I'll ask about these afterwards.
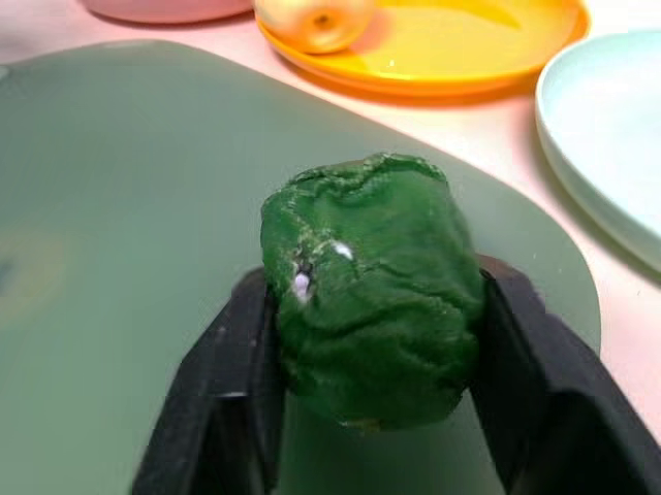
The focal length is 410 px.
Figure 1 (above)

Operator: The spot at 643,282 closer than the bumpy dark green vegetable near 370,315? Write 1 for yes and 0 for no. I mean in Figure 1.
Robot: 0
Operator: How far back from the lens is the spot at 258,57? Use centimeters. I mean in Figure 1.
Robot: 24.9
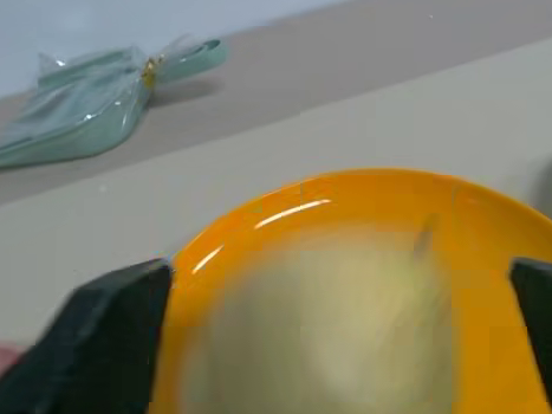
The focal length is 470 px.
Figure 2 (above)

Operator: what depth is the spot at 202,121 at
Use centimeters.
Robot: 36.4
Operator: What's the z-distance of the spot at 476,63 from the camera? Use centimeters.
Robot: 36.0
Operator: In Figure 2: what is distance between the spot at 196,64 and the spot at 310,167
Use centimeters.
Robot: 13.6
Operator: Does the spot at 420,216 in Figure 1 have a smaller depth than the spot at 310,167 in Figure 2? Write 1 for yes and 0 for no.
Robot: 1
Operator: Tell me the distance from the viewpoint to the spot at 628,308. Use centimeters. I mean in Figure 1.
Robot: 12.6
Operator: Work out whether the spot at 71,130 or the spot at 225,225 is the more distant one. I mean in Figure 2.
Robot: spot at 71,130
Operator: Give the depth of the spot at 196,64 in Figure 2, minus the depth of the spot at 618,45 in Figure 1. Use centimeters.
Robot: 14.9
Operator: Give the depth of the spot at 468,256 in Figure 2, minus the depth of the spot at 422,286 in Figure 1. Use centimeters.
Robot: 14.4
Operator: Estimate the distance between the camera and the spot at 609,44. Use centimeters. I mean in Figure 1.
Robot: 21.3
